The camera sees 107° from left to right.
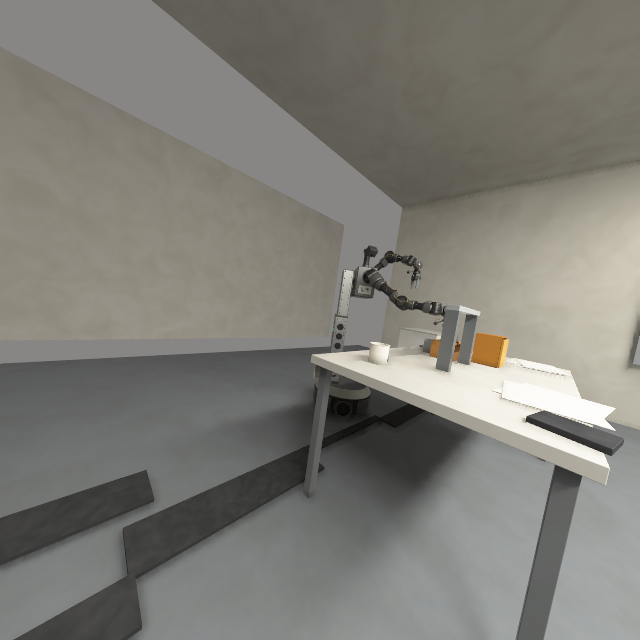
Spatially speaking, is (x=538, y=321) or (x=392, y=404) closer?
(x=392, y=404)

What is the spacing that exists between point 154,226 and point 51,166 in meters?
1.166

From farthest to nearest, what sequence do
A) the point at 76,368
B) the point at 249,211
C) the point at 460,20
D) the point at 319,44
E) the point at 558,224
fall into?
the point at 249,211
the point at 558,224
the point at 76,368
the point at 319,44
the point at 460,20

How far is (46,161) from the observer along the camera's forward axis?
2903mm

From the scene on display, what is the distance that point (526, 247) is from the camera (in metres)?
3.636

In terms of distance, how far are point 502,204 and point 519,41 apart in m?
2.466

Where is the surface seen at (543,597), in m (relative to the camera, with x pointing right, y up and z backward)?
(0.558, -0.693, -0.583)

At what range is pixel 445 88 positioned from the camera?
235.1 cm

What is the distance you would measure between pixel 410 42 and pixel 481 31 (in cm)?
53.5

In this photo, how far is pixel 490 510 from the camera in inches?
50.41

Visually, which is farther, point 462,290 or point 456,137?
point 462,290

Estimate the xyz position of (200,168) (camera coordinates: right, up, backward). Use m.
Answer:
(-2.078, 2.634, -4.059)

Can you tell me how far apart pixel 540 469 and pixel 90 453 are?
2.959 meters

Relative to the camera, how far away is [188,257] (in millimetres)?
4135

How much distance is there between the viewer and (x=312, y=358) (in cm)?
114.7

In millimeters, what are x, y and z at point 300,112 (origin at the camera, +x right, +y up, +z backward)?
(-243, 2582, -2904)

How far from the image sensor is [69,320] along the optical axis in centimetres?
324.4

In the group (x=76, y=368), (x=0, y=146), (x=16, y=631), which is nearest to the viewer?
(x=16, y=631)

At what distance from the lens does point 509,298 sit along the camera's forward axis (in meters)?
3.755

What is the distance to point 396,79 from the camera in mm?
2329

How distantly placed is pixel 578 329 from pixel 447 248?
2.241 m

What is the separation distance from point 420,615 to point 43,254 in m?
4.837

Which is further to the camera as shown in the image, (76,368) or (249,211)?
(249,211)
